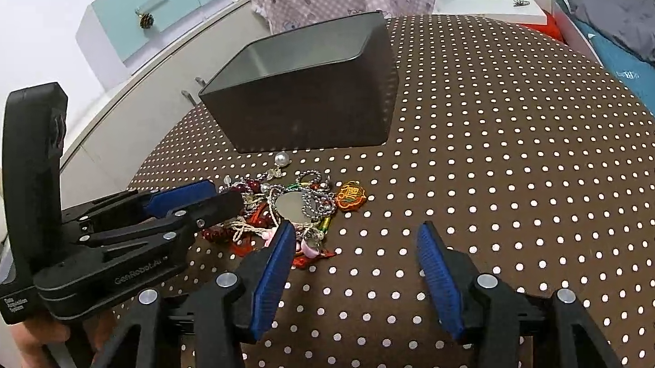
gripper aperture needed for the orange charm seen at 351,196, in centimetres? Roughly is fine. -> 2 centimetres
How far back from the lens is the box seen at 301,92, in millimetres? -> 177 millimetres
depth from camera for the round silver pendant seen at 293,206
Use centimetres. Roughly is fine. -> 17 centimetres
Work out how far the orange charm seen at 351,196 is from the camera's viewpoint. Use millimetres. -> 163 millimetres
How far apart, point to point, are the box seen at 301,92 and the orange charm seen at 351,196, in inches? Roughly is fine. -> 3 inches
